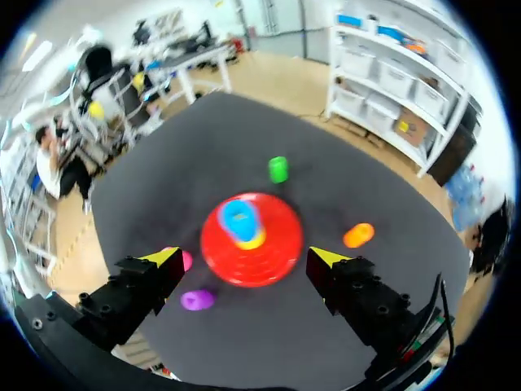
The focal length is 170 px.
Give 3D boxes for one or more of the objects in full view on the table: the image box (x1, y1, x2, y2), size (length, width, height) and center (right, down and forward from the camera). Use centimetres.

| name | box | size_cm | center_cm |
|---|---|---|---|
| purple plastic cylinder | [181, 290, 215, 311] | [3.9, 3.3, 5.6] | [-9.6, 17.1, 23.0] |
| orange plastic cylinder | [343, 223, 374, 248] | [4.3, 2.8, 5.4] | [16.8, 7.3, 25.8] |
| green plastic cylinder | [269, 156, 288, 183] | [5.7, 3.1, 5.2] | [4.6, -5.4, 34.1] |

